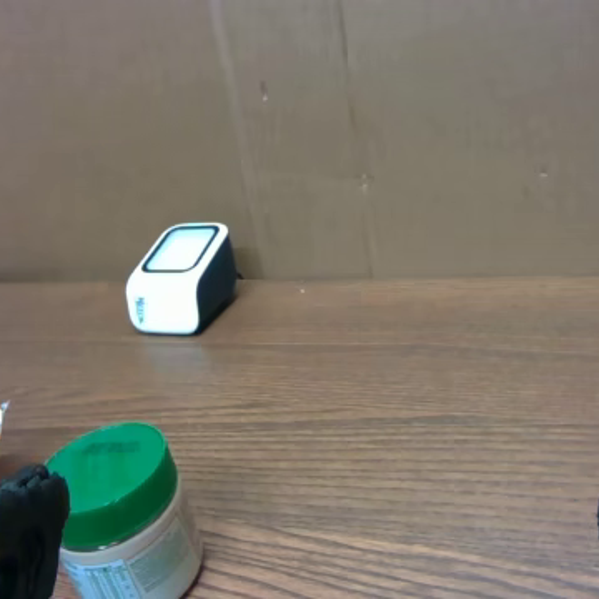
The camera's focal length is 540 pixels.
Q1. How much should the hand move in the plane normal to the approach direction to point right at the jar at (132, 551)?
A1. It's 10.3 centimetres left and 14.9 centimetres down.

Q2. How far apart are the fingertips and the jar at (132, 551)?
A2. 21.3 centimetres in a straight line.

